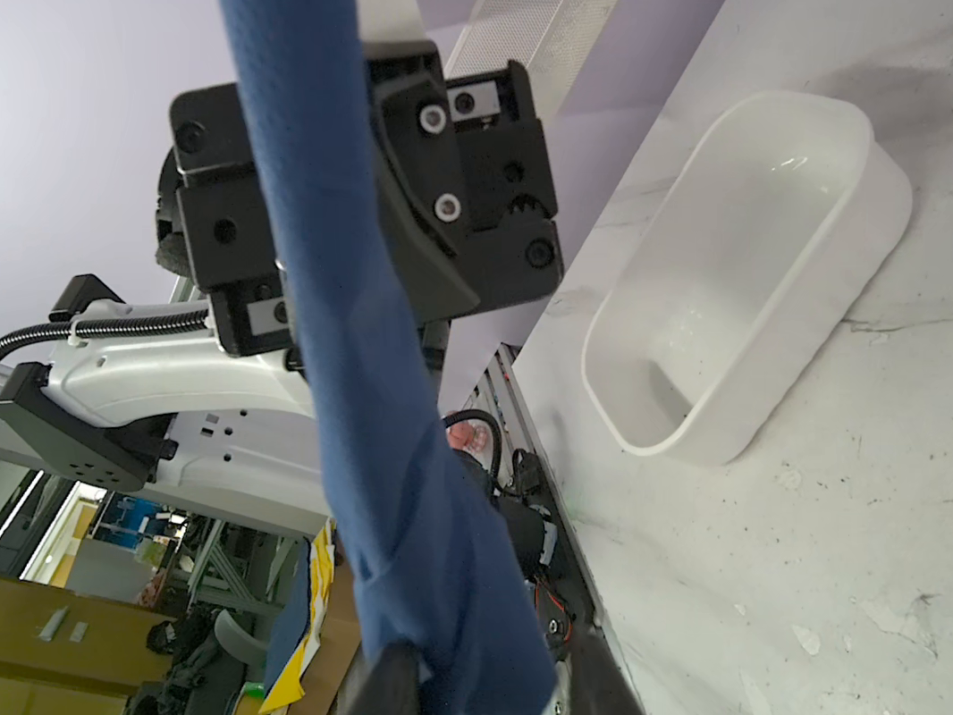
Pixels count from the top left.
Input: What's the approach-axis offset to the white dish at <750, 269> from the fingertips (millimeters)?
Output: ~364 mm.
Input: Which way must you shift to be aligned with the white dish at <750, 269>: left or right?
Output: Right.
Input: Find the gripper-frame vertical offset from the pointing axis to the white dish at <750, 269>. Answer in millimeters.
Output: 86 mm down.
